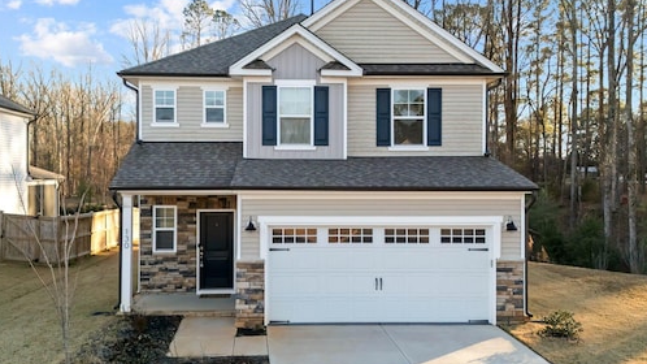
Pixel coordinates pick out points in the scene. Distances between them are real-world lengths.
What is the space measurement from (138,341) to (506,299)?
282 inches

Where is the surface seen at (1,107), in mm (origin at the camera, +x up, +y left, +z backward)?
(2826, 12150, -16626)

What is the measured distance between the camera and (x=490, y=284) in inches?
371

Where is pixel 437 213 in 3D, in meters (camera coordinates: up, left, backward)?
(-0.64, -2.30, -9.32)

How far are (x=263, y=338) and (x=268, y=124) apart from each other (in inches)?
185

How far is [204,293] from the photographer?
433 inches

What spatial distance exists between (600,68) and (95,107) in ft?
104

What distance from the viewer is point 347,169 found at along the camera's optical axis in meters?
9.92

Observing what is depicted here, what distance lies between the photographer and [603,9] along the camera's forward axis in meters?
22.2

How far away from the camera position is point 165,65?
11.3 m

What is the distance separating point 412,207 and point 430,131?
2.45 meters

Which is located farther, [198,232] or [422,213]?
[198,232]

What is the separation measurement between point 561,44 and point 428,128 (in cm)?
2057

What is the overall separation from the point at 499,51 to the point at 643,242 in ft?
40.4

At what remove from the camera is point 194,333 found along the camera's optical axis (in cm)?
858

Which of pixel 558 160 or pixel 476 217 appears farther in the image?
pixel 558 160

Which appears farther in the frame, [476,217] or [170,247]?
[170,247]

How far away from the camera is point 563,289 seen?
1238cm

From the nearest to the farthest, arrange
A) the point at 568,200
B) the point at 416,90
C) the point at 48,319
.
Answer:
the point at 48,319 → the point at 416,90 → the point at 568,200

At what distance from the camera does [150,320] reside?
9.26 meters

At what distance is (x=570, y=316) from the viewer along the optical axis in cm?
890

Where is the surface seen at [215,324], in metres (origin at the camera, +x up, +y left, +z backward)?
(-2.90, 2.21, -9.18)

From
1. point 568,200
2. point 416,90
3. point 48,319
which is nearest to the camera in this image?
point 48,319
